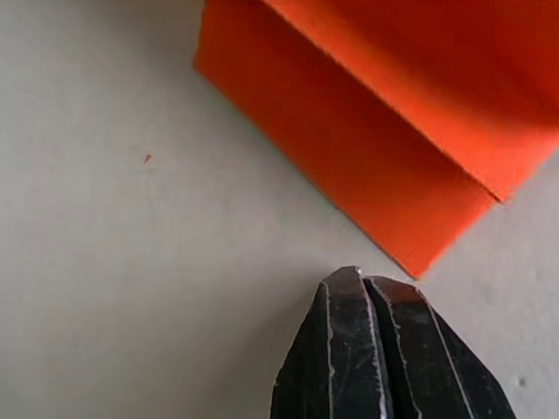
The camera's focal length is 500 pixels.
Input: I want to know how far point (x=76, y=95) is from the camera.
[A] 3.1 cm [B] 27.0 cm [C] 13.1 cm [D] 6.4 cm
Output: [C]
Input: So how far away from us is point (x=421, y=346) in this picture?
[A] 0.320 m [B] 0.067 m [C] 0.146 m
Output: [B]
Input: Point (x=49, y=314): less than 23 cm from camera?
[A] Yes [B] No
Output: [A]
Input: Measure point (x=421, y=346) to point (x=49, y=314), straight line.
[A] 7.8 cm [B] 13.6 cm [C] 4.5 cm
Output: [A]
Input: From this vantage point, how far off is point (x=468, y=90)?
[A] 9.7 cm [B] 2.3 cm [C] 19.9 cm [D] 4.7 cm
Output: [A]
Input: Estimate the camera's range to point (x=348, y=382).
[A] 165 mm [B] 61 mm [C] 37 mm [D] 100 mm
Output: [B]
